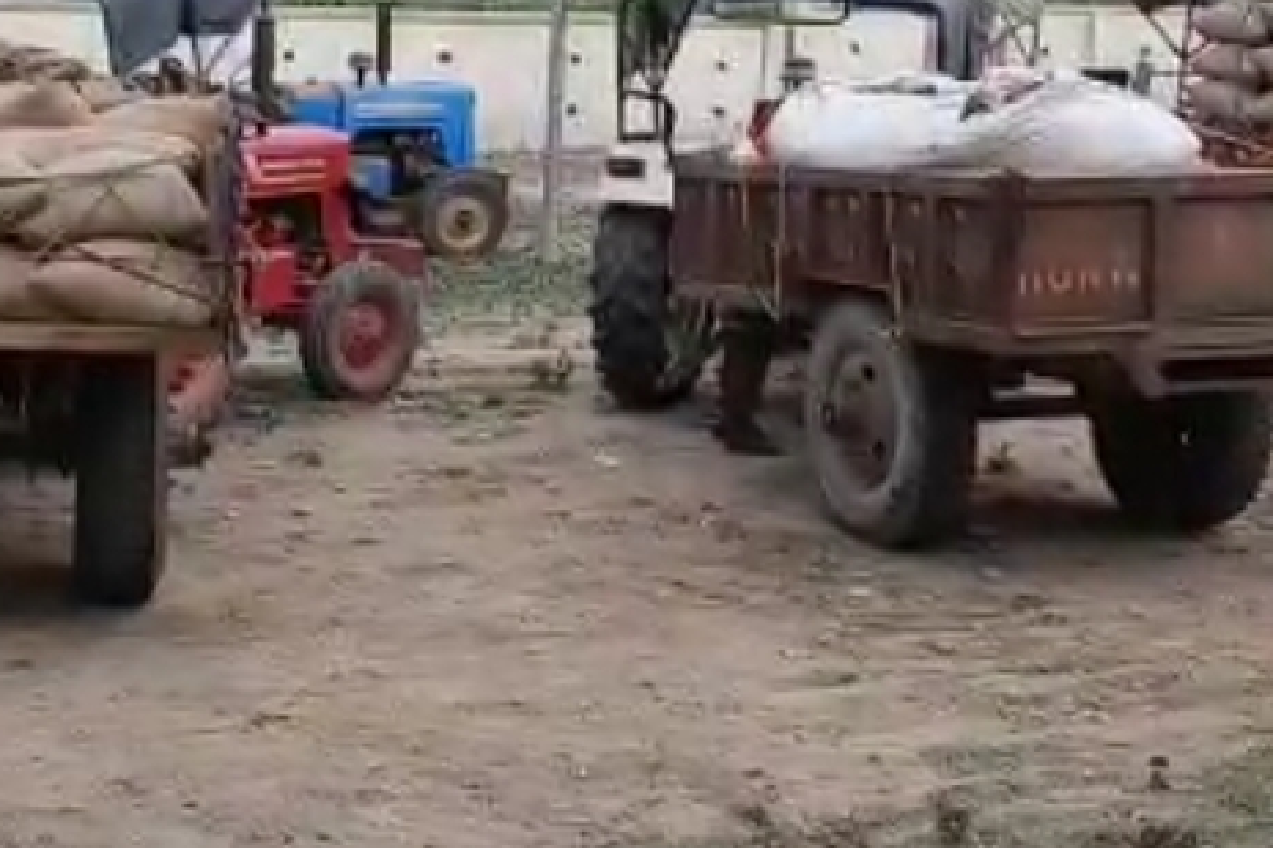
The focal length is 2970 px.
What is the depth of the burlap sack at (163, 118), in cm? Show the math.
Endpoints: (88, 125), (238, 125)
Physical size ≈ 41.2 cm
Size in the image = 238 − 88 = 150 px
Distance from the camera = focal length × physical size ÷ size in the image = 2970 × 41.2 ÷ 150 = 815.8 cm
